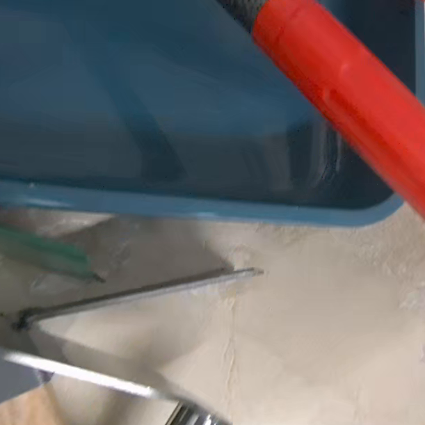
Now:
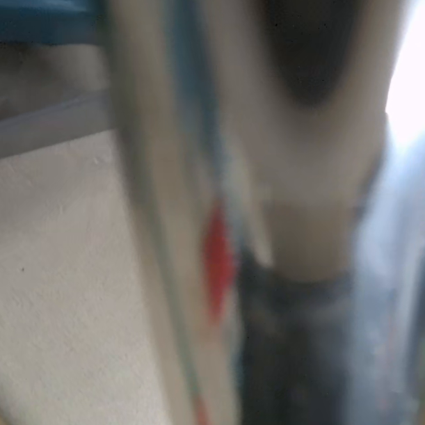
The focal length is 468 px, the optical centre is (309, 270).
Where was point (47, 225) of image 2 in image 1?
[155, 346]
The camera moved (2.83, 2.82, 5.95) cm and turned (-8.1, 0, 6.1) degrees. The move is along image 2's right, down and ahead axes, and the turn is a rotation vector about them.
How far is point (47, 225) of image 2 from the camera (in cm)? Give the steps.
In image 1: (155, 346)
Lens distortion: small, but non-square pixels can throw off triangulation
Estimated depth: about 19.1 cm
